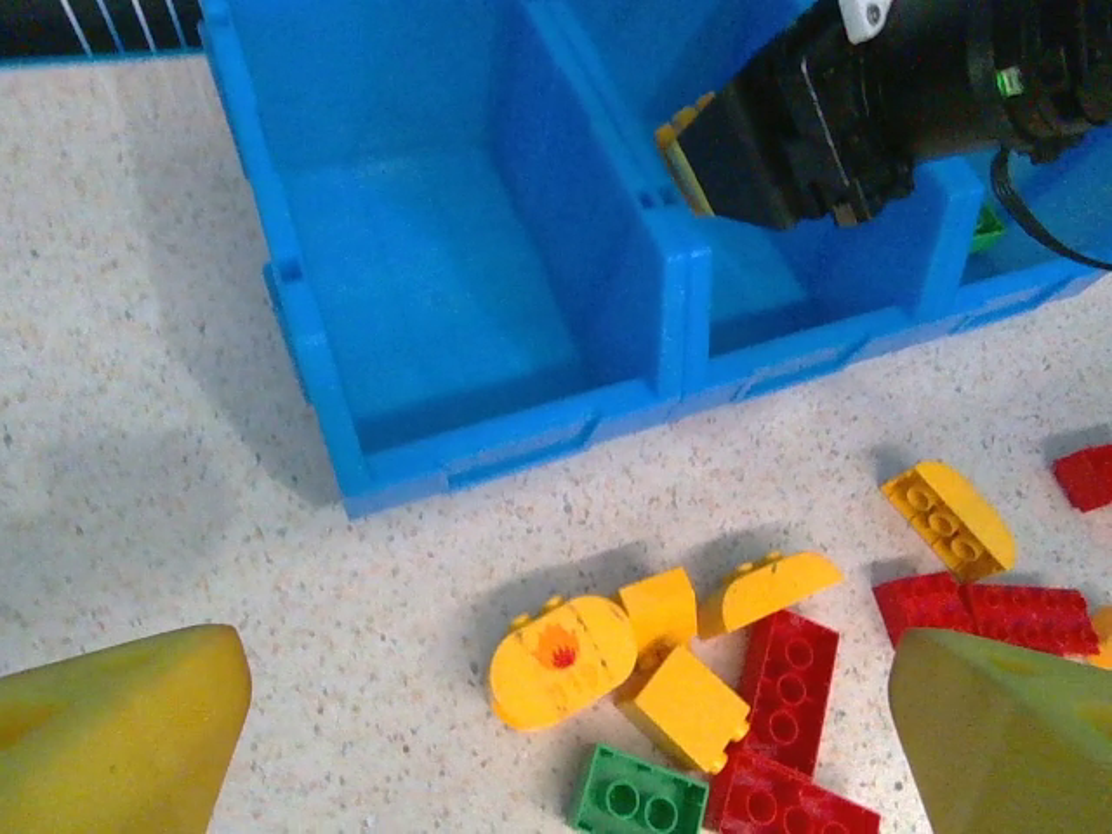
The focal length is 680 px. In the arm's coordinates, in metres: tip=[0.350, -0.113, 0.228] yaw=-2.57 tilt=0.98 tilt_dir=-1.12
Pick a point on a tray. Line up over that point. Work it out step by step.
Tray: pixel (506, 456)
Going straight down, the gripper lands at: (470, 741)
Offset right in the image: about 0.005 m
Offset up in the image: about 0.107 m
Image right, in the arm's axes = (cos(yaw), sin(yaw)) = (cos(-2.57), sin(-2.57)) = (-0.841, -0.541)
Image up, in the arm's axes = (-sin(yaw), cos(yaw)) = (0.541, -0.841)
Move = offset right * image right + offset up * image up = 0.005 * (-0.841, -0.541) + 0.107 * (0.541, -0.841) = (0.054, -0.093) m
Goal = tip + move = (0.350, -0.113) + (0.054, -0.093) = (0.404, -0.206) m
Length of the move = sqrt(0.054^2 + (-0.093)^2) = 0.108 m
Lined up to begin with (within 0.02 m)? 0.108 >= 0.02, so no
